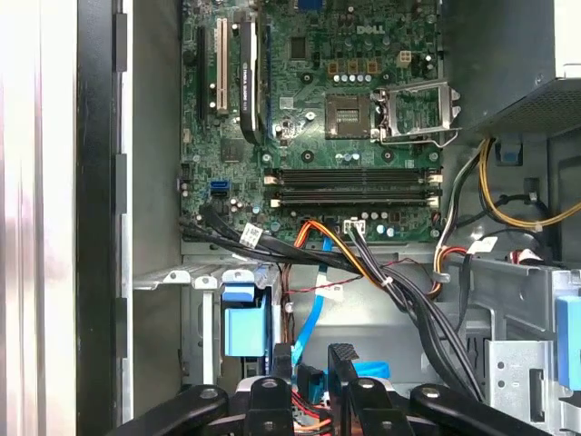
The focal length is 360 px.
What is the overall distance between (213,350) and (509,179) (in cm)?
31.8

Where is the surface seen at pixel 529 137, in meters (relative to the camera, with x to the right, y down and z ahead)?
(0.222, -0.077, 0.327)

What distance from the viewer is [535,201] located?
344mm

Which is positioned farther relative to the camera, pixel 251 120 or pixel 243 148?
pixel 243 148

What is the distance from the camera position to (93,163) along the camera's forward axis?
186 mm

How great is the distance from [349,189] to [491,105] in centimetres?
13.0

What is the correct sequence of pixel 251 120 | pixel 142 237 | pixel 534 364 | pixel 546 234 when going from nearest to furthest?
pixel 534 364 < pixel 142 237 < pixel 251 120 < pixel 546 234

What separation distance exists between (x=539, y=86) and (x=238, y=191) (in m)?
0.243

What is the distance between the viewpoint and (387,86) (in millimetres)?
342

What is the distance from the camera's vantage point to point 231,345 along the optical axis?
0.653 ft

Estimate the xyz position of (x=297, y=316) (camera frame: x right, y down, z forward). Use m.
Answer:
(0.009, 0.091, 0.348)

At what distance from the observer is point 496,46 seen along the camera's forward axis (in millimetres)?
257

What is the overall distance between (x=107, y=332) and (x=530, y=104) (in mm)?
296

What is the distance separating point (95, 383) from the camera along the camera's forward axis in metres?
0.184

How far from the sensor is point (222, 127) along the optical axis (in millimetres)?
346

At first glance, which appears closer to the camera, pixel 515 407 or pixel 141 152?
pixel 515 407

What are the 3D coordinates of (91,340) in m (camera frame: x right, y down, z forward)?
(-0.102, 0.061, 0.185)

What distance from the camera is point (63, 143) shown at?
0.368 metres

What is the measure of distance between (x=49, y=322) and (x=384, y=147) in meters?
0.380

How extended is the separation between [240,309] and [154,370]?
129 millimetres

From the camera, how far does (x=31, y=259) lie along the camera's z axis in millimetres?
367

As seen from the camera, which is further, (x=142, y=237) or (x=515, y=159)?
(x=515, y=159)

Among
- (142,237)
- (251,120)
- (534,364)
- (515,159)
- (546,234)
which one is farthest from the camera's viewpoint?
(515,159)
